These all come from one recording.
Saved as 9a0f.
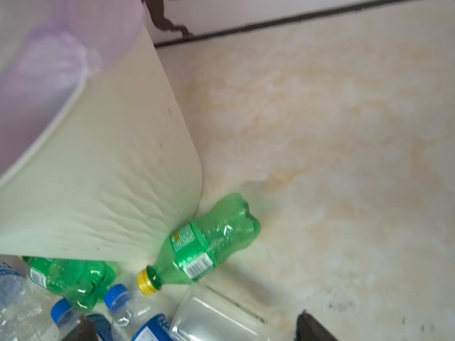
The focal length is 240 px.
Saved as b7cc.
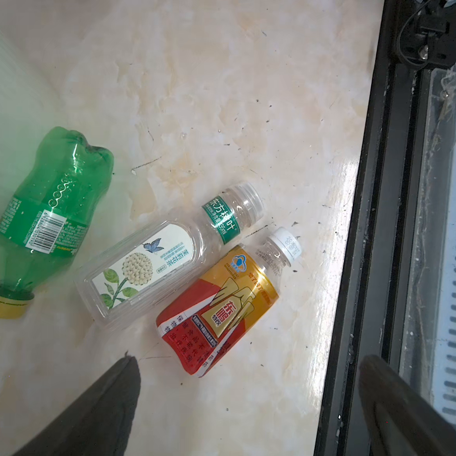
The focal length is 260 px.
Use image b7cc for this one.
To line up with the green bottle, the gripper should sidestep left.
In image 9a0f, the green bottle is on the left.
